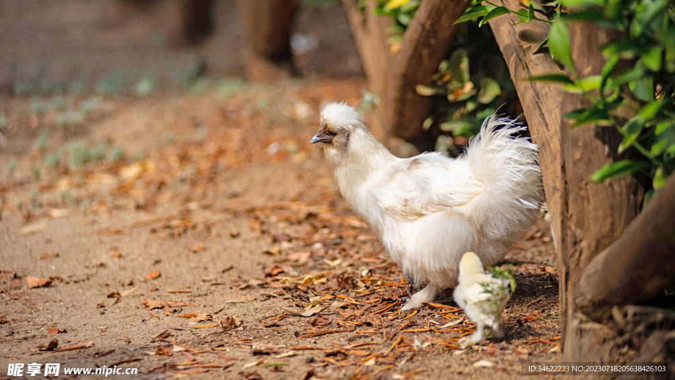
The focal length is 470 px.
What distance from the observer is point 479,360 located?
7.31 ft

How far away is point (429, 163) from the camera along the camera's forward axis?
9.88 feet

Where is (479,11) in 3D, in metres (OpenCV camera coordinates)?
(0.78, -0.97, 2.59)

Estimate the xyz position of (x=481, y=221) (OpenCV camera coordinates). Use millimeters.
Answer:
(826, 180, 2726)

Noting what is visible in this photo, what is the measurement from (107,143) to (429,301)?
5.17 m

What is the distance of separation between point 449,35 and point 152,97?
20.8 feet

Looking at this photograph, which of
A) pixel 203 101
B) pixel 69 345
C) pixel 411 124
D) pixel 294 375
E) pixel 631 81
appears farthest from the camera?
pixel 203 101

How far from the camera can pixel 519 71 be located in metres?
2.65

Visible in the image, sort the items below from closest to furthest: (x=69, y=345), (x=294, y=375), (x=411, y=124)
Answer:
(x=294, y=375) → (x=69, y=345) → (x=411, y=124)

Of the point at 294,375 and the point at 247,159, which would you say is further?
the point at 247,159

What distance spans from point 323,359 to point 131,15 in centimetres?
1298

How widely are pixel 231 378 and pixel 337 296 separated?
3.66 ft

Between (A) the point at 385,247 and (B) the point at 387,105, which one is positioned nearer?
(A) the point at 385,247

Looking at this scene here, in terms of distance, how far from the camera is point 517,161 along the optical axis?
2.70 meters

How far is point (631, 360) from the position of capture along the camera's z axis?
1.90 meters

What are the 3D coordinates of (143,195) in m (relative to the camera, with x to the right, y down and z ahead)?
(-2.20, 0.06, 5.37)

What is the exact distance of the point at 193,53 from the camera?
11.4 metres

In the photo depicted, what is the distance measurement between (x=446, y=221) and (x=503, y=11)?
3.81 ft

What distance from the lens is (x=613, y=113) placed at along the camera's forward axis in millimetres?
1854

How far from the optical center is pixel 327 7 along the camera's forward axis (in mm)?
12708

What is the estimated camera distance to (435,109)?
4.34 metres

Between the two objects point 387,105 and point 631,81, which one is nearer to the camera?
point 631,81

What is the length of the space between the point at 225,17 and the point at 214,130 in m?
7.80
